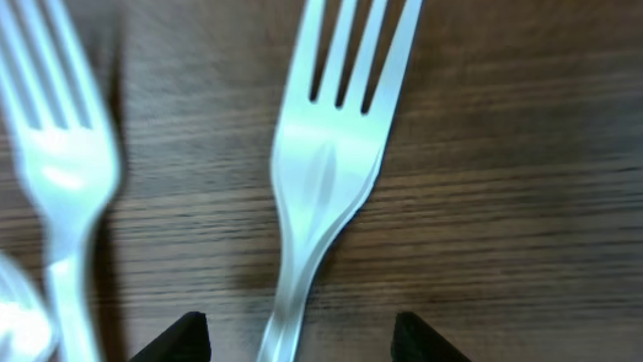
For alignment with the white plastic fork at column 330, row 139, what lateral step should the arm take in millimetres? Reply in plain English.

My estimate is 7mm to the right.

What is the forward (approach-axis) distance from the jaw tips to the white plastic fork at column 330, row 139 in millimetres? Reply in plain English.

About 25mm along the axis.

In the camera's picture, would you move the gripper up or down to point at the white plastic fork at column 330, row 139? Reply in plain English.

Camera frame says up.

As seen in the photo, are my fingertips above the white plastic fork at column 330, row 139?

No.

